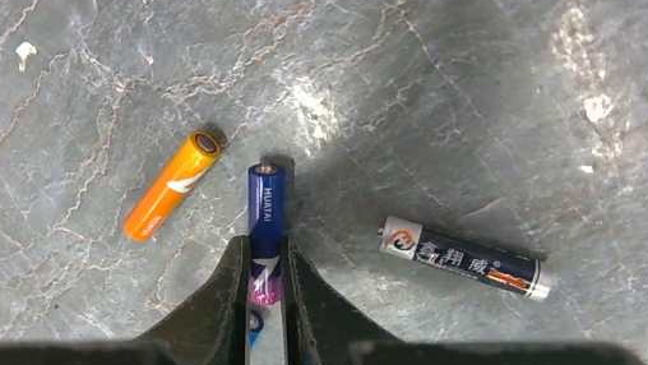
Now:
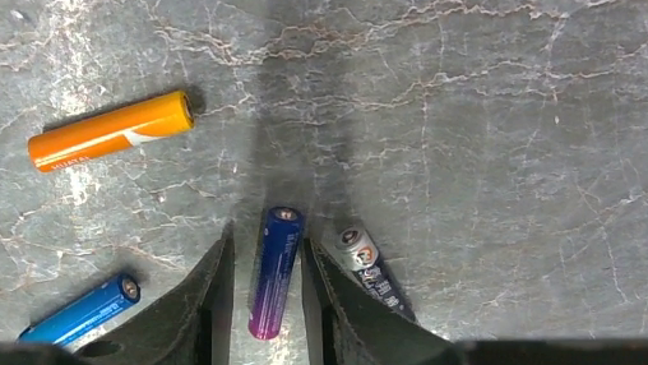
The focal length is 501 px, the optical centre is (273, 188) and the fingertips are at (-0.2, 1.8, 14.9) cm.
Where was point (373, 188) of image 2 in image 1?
[412, 136]
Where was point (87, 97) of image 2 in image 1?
[149, 170]
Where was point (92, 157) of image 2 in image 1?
[165, 215]
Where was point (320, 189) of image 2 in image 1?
[361, 162]
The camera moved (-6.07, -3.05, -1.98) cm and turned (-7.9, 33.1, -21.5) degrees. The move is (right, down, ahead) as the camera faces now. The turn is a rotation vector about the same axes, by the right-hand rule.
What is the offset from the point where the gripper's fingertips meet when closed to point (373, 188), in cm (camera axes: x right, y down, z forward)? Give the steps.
Same point in image 1: (412, 136)
Lens distortion: small
With the camera's turn undone = (412, 136) rotated by (7.9, -33.1, 21.5) degrees = (144, 65)
Parallax in x = 144 - 373 = -229 px
Pixels from centre = 144 - 273 = -129 px
Depth = (focal length · move right - pixels from centre · move ahead) / parallax = (501 · (-6.07) - (-129) · (-1.98)) / (-229) = (-3041.07 - 255.42) / (-229) = -3296.49 / (-229) = 14.4 cm
Right of the camera = (x - centre x) · depth / focal length = (373 - 273) · 14.4 / 501 = 2.9 cm
Down from the camera = (y - centre y) · depth / focal length = (188 - 188) · 14.4 / 501 = 0.0 cm
From the fingertips = (right, down, depth) - fingertips = (2.9, 0.0, 14.4) - (-0.2, 1.8, 14.9) = (3.1, -1.8, -0.5) cm
Between the fingers? maybe
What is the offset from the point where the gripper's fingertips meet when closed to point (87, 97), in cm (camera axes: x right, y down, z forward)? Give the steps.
Same point in image 1: (149, 170)
Lens distortion: small
With the camera's turn undone = (149, 170) rotated by (7.9, -33.1, 21.5) degrees = (-222, -58)
Parallax in x = -222 - 87 = -309 px
Pixels from centre = -222 - 273 = -495 px
Depth = (focal length · move right - pixels from centre · move ahead) / parallax = (501 · (-6.07) - (-495) · (-1.98)) / (-309) = (-3041.07 - 980.1) / (-309) = -4021.17 / (-309) = 13.0 cm
Right of the camera = (x - centre x) · depth / focal length = (87 - 273) · 13.0 / 501 = -4.8 cm
Down from the camera = (y - centre y) · depth / focal length = (97 - 188) · 13.0 / 501 = -2.4 cm
From the fingertips = (right, down, depth) - fingertips = (-4.8, -2.4, 13.0) - (-0.2, 1.8, 14.9) = (-4.6, -4.2, -1.9) cm
Between the fingers? no
